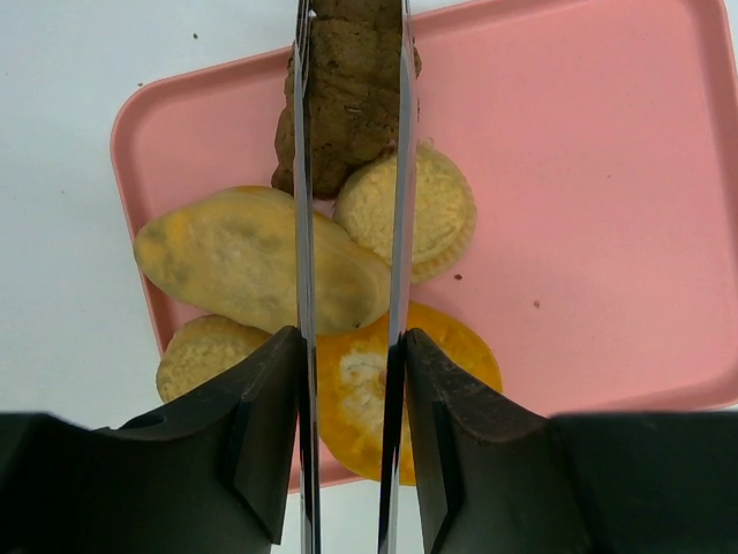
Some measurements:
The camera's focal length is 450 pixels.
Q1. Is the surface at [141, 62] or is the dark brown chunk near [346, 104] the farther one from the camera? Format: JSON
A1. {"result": "surface at [141, 62]"}

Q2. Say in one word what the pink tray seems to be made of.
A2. Plastic

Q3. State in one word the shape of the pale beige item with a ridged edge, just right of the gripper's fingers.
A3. Round

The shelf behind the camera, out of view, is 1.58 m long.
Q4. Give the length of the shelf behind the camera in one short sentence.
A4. The shelf behind the camera is 1.58 m long.

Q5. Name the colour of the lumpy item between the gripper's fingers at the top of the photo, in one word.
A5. Brown

